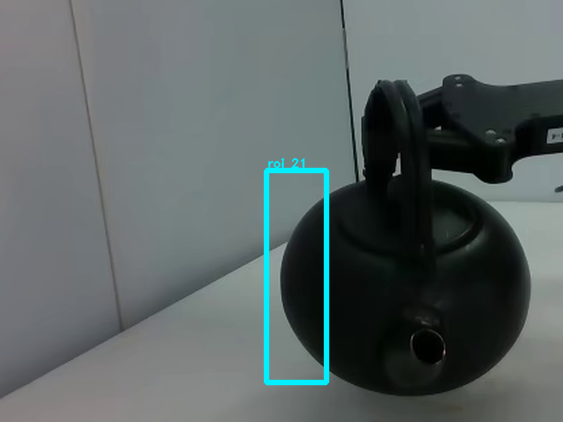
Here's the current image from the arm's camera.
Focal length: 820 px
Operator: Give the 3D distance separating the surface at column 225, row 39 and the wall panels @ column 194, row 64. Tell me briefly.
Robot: 2.0 in or so.
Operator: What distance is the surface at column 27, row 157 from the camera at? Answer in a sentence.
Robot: It's 22.7 in away.
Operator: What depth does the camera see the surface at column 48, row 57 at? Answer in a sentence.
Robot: The depth is 23.1 in.
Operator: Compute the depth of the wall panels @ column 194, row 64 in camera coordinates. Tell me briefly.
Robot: Maybe 28.3 in.
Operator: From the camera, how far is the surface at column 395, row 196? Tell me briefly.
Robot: 16.0 in from the camera.
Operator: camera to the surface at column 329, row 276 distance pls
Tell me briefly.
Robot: Around 15.5 in.
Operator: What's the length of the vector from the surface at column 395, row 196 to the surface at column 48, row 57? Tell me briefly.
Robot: 12.0 in
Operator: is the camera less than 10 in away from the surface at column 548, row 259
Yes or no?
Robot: No
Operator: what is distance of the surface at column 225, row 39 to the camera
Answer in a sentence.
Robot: The depth is 29.7 in.
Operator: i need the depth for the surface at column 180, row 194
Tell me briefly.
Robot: 28.1 in or so.
